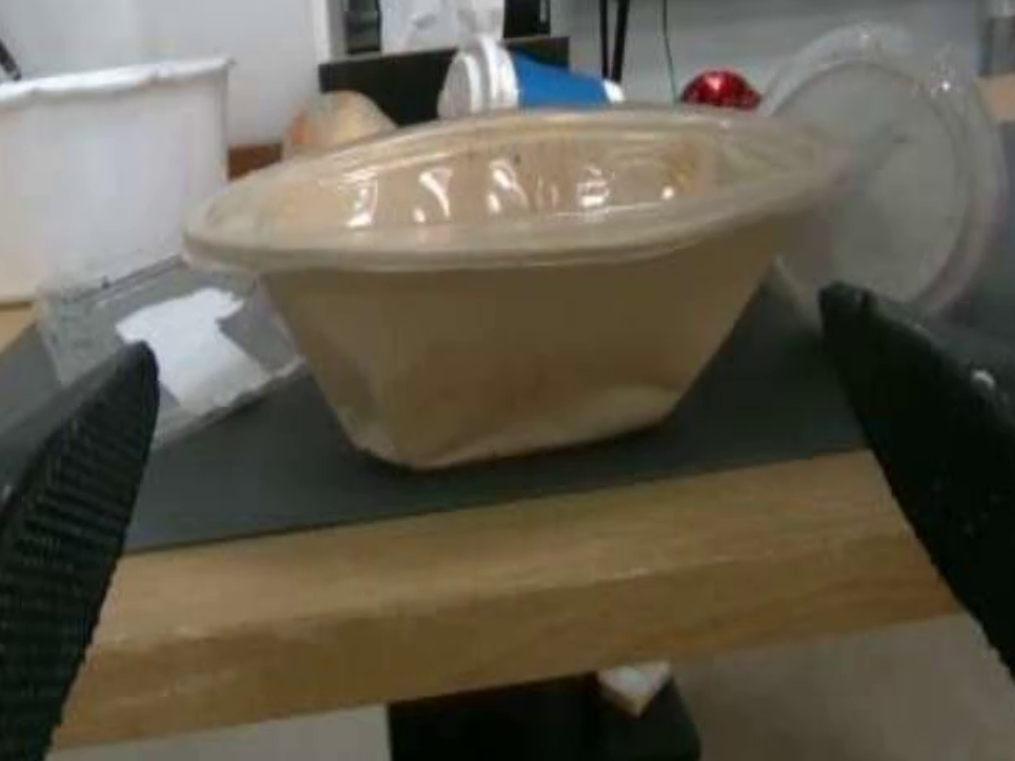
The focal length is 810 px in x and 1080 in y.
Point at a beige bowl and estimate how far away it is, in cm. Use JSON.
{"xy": [500, 280], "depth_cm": 19.3}
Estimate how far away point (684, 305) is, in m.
0.21
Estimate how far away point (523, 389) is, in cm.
21.9
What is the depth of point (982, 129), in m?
0.25
